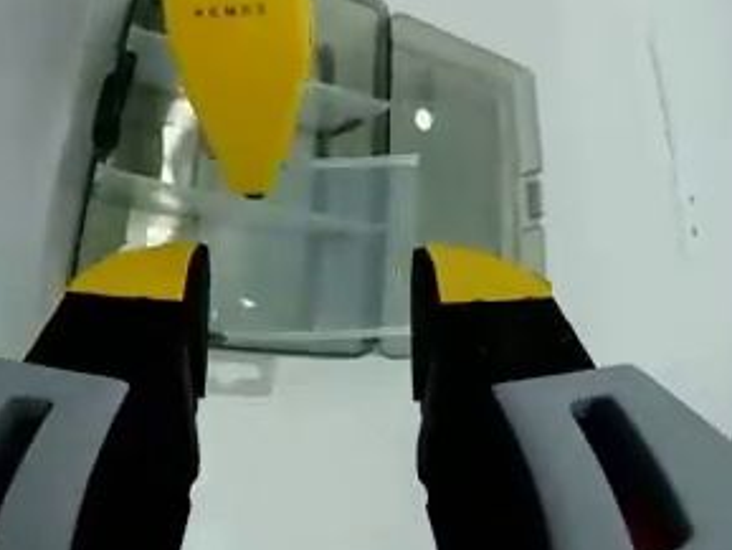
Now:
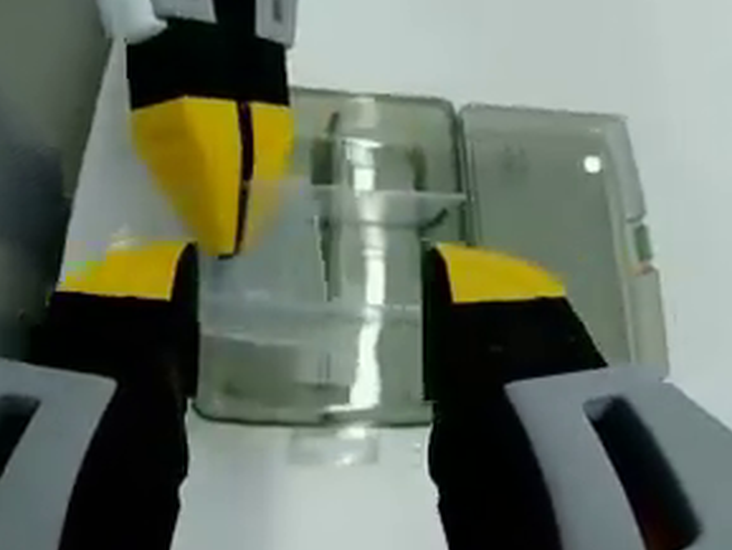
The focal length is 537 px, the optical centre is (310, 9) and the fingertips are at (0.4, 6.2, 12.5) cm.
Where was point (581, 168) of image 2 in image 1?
[487, 108]
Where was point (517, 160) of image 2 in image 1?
[434, 84]
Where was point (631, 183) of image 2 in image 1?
[531, 138]
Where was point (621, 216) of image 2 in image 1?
[516, 166]
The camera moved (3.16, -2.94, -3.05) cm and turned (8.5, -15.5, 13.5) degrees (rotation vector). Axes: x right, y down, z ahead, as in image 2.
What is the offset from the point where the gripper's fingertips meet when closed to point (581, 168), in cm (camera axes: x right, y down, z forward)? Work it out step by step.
Same point in image 1: (487, 108)
Lens distortion: too large to triangulate
Depth ~ 26.6 cm
Right of the camera ~ 15.2 cm
Down from the camera ~ 9.0 cm
From the fingertips = (right, down, depth) - fingertips = (15.2, 9.0, 26.6) - (0.4, 6.2, 12.5) = (14.8, 2.8, 14.1) cm
Between the fingers? no
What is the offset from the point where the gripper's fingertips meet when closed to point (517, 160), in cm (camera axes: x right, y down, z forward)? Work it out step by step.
Same point in image 1: (434, 84)
Lens distortion: too large to triangulate
Depth ~ 26.5 cm
Right of the camera ~ 11.1 cm
Down from the camera ~ 8.1 cm
From the fingertips = (right, down, depth) - fingertips = (11.1, 8.1, 26.5) - (0.4, 6.2, 12.5) = (10.7, 1.9, 14.0) cm
Between the fingers? no
